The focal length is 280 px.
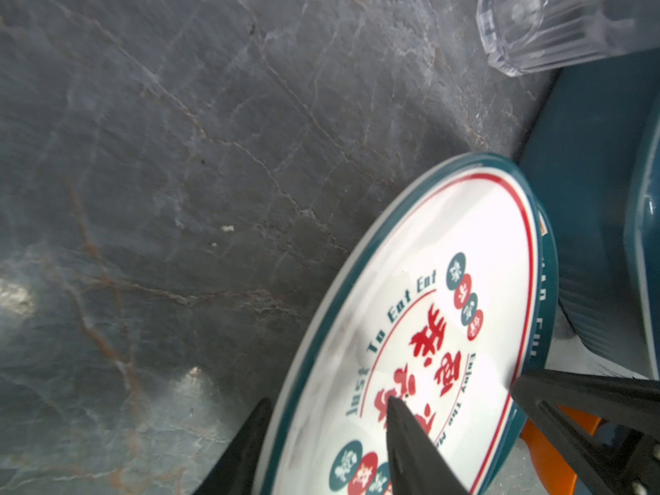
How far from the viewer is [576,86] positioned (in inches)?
7.10

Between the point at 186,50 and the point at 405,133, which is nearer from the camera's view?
the point at 186,50

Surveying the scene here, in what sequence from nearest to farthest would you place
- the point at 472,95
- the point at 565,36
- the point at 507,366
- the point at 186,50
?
1. the point at 186,50
2. the point at 565,36
3. the point at 472,95
4. the point at 507,366

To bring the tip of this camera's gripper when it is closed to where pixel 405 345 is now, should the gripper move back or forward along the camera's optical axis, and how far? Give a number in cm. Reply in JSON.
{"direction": "forward", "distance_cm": 3.4}

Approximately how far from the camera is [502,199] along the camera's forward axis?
0.468 ft

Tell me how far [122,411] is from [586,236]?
0.830 ft

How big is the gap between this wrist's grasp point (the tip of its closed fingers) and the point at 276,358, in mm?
43

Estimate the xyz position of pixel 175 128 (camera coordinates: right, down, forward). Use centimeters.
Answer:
(-5.2, -3.7, 9.4)

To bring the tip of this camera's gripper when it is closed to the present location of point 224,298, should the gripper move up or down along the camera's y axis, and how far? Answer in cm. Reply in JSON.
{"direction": "up", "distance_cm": 3.3}

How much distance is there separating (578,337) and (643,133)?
0.311 m

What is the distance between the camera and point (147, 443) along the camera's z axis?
0.345 ft

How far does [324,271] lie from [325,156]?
5.0cm

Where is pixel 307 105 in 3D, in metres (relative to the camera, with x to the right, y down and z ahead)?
(-0.009, -0.055, 0.116)

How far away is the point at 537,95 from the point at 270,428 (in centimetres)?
26.1

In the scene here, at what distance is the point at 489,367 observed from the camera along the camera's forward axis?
18.0 centimetres

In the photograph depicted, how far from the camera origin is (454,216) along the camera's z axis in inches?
4.98

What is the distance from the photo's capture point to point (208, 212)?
0.340 ft

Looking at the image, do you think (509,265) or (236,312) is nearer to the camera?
(236,312)

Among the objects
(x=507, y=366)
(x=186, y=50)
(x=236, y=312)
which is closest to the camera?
(x=186, y=50)

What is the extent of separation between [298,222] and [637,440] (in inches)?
8.74

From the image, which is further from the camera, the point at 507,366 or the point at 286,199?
the point at 507,366

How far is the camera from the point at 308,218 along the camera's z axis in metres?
0.125

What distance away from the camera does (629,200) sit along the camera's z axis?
14.1 centimetres

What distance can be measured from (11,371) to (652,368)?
0.433 metres

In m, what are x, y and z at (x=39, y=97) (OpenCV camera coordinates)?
(-0.080, -0.039, 0.077)

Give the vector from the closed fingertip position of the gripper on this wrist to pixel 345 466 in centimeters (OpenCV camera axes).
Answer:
(0.6, 3.3, 2.0)

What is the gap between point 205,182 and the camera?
10.1cm
